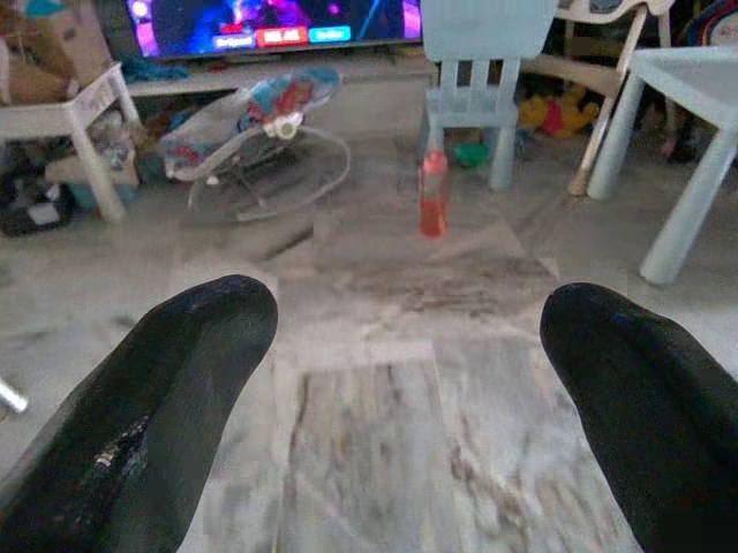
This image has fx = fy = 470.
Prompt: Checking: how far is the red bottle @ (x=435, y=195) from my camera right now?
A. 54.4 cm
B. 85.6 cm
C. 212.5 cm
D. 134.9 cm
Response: D

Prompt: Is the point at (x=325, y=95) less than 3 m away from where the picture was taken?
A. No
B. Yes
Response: B

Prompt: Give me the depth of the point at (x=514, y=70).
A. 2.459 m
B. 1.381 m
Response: B

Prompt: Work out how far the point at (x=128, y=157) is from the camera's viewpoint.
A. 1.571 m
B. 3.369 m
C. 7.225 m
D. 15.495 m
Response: A

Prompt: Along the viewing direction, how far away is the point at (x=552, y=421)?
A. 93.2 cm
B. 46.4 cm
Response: A

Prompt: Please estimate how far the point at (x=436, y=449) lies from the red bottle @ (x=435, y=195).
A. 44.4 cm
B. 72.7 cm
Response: B

